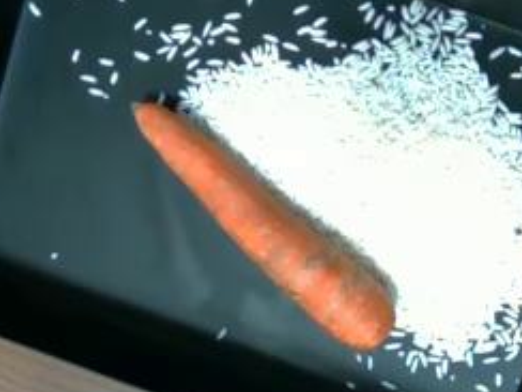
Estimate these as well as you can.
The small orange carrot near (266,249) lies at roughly 10.7 inches from the camera.
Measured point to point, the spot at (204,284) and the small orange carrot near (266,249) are 1.6 inches apart.
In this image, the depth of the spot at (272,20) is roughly 11.3 inches.
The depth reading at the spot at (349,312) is 10.4 inches.
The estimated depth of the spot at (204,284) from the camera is 11.7 inches.
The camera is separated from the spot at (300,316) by 11.4 inches.
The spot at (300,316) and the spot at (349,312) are 1.3 inches apart.
